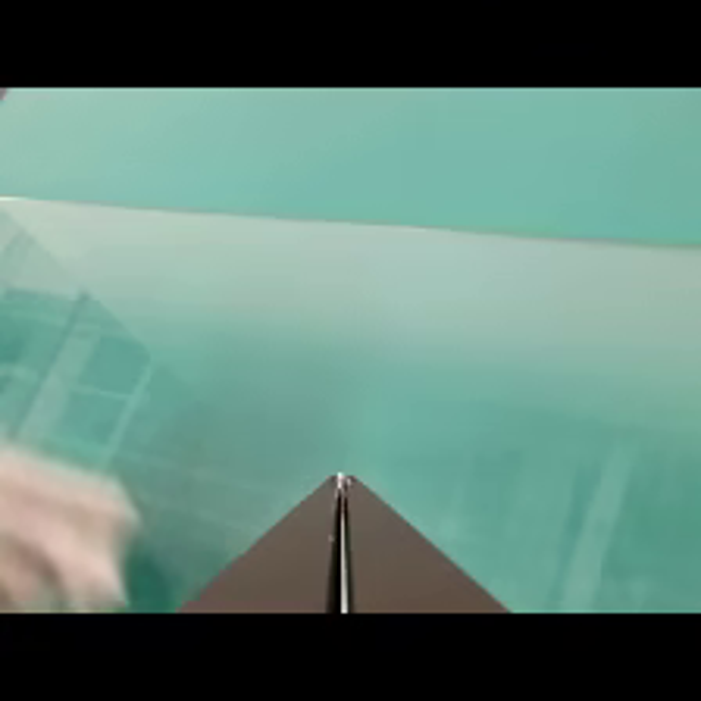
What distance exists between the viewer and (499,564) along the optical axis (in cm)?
52.6

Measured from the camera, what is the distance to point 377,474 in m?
0.583

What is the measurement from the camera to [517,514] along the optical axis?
0.538 metres

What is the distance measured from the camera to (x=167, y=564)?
0.599m

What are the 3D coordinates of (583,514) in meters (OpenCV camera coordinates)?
(0.203, 0.091, 0.522)

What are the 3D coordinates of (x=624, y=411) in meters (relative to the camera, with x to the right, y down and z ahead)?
(0.242, 0.017, 0.543)

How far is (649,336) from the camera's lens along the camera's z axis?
22.16 inches

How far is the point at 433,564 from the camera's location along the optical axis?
12.1 cm

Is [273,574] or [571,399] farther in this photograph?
[571,399]

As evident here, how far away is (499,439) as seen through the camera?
565 mm

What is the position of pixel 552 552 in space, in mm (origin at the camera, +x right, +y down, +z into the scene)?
(179, 118, 518)

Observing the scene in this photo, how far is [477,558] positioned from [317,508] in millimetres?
418

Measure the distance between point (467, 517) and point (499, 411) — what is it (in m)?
0.090

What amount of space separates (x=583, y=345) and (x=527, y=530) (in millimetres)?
157

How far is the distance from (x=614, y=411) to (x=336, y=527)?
0.468 meters

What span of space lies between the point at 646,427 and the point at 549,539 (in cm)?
11.2

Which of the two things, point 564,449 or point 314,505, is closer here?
point 314,505

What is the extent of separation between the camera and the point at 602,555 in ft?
1.664

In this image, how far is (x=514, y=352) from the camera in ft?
1.939

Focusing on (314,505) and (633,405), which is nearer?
(314,505)

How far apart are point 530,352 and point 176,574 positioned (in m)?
0.343
